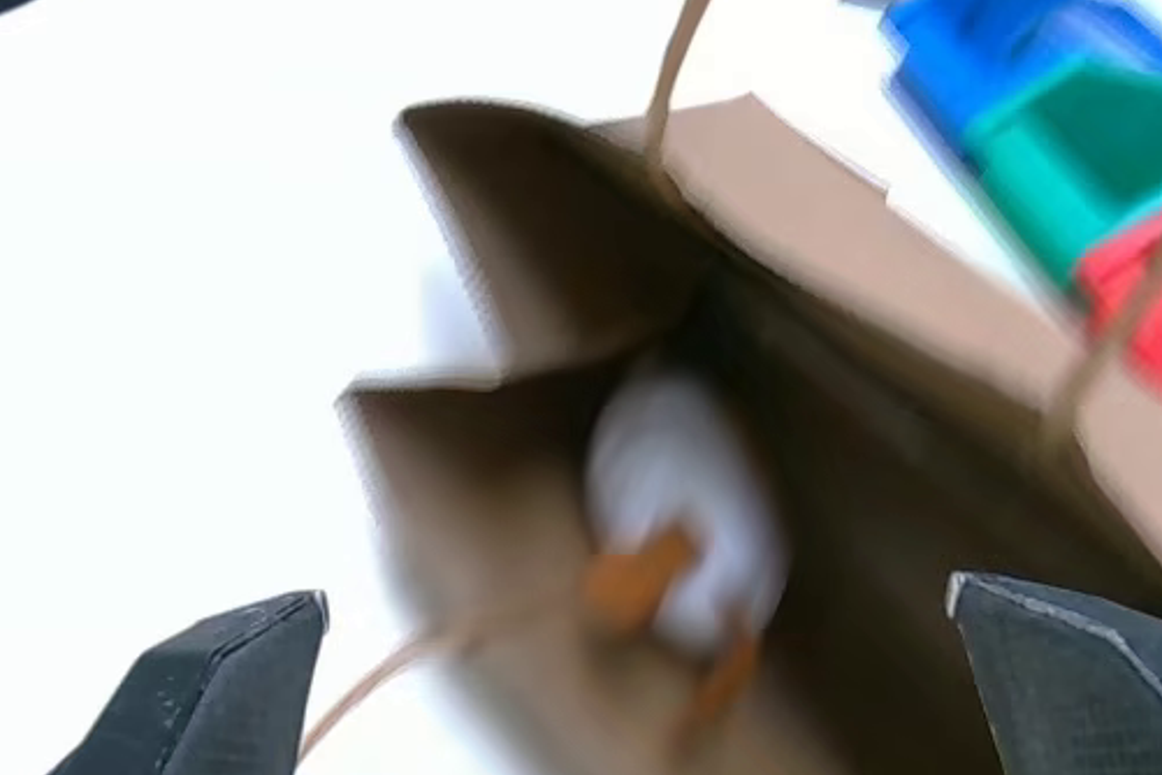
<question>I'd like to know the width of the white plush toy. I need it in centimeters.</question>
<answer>Roughly 5.0cm.</answer>
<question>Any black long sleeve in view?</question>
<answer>No</answer>
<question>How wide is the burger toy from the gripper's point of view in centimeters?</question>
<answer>I can't spot any burger toy.</answer>
